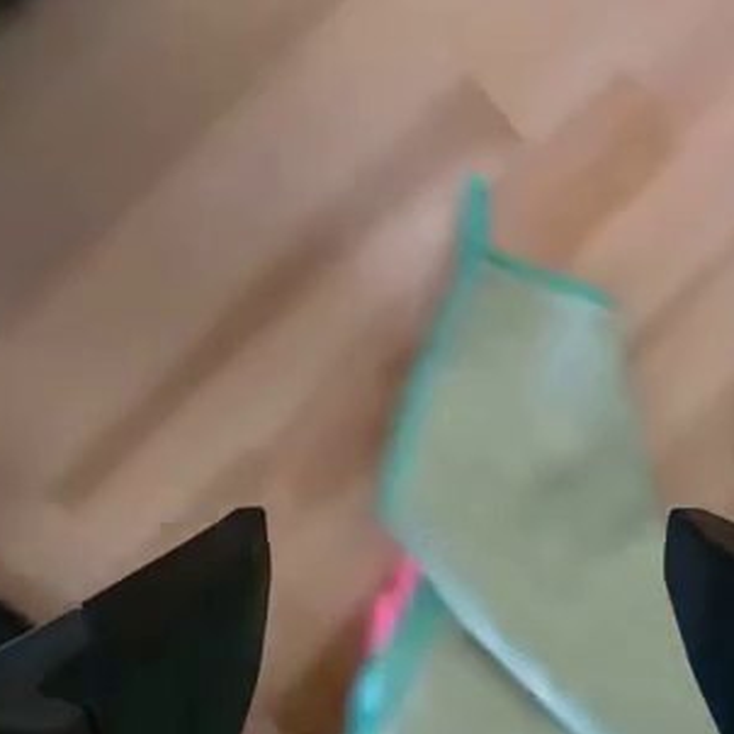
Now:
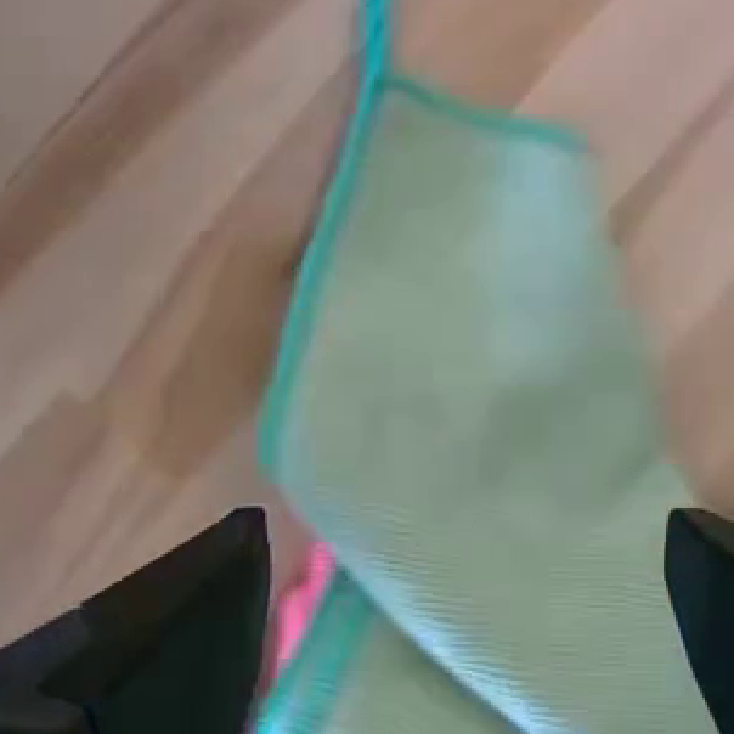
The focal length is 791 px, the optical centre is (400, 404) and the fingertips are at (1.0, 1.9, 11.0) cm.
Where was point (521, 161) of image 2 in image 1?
[566, 308]
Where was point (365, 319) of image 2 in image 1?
[457, 407]
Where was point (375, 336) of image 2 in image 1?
[461, 423]
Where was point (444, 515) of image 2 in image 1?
[499, 547]
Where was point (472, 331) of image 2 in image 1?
[527, 424]
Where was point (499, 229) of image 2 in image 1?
[550, 354]
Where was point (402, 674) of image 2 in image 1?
[461, 656]
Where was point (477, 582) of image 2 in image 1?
[519, 596]
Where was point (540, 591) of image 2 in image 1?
[564, 608]
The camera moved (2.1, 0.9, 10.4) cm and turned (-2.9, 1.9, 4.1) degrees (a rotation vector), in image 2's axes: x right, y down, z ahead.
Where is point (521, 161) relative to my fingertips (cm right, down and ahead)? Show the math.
Same point in image 1: (566, 308)
Lens distortion: small
Corrected for the turn = (566, 308) rotated by (2.9, -1.9, -4.1) degrees = (531, 257)
Parallax in y = 257 − 161 = 96 px
Pixels from centre = 257 − 404 = -147 px
Depth = (focal length × move down − pixels from centre × move ahead) ÷ parallax = (791 × 0.9 − (-147) × 10.4) ÷ 96 = (711.9 − (-1528.8)) ÷ 96 = 2240.7 ÷ 96 = 23.3 cm
Right of the camera = (x − centre x) × depth ÷ focal length = (521 − 400) × 23.3 ÷ 791 = 3.6 cm
Down from the camera = (y − centre y) × depth ÷ focal length = (161 − 404) × 23.3 ÷ 791 = -7.2 cm
From the fingertips = (right, down, depth) − fingertips = (3.6, -7.2, 23.3) − (1.0, 1.9, 11.0) = (2.6, -9.1, 12.3) cm
Would the fingertips close on that exact spot? no
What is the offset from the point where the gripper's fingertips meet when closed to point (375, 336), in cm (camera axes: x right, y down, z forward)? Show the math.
Same point in image 1: (461, 423)
Lens distortion: small
Corrected for the turn = (461, 423) rotated by (2.9, -1.9, -4.1) degrees = (434, 380)
Parallax in x = 434 − 375 = 59 px
Pixels from centre = 434 − 400 = 34 px
Depth = (focal length × move right − pixels from centre × move ahead) ÷ parallax = (791 × 2.1 − 34 × 10.4) ÷ 59 = (1661.1 − 353.6) ÷ 59 = 1307.5 ÷ 59 = 22.2 cm
Right of the camera = (x − centre x) × depth ÷ focal length = (375 − 400) × 22.2 ÷ 791 = -0.7 cm
Down from the camera = (y − centre y) × depth ÷ focal length = (336 − 404) × 22.2 ÷ 791 = -1.9 cm
From the fingertips = (right, down, depth) − fingertips = (-0.7, -1.9, 22.2) − (1.0, 1.9, 11.0) = (-1.7, -3.8, 11.2) cm
Would the fingertips close on that exact spot? no
